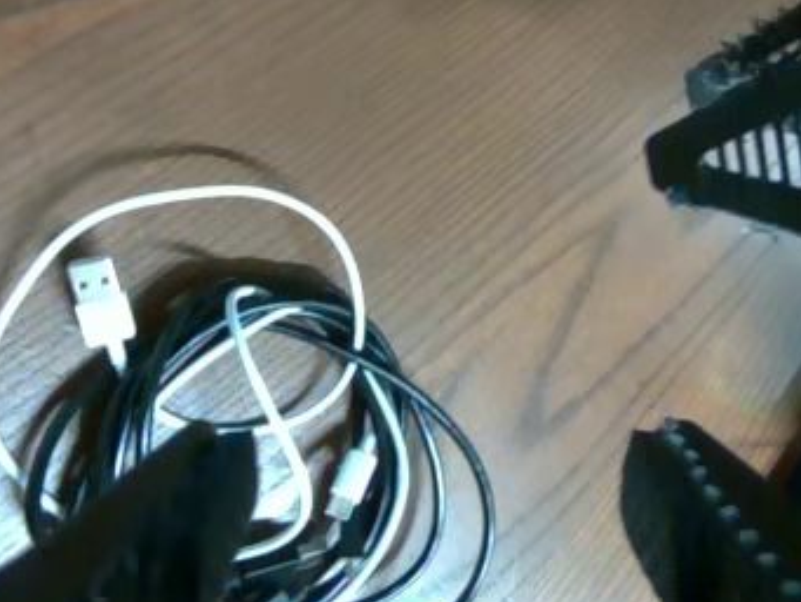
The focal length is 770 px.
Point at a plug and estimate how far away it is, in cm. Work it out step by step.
Position in the image: (102, 306)
Edge pixels: (87, 259), (120, 367)
Apparent span = √((120 - 87)² + (367 - 259)²) = 113 px
Real span ≈ 3.4 cm
Distance = focal length · real span / apparent span = 770 · 3.4 / 113 = 23.2 cm
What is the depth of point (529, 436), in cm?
33.0
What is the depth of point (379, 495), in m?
0.269
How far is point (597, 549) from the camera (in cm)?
35.2
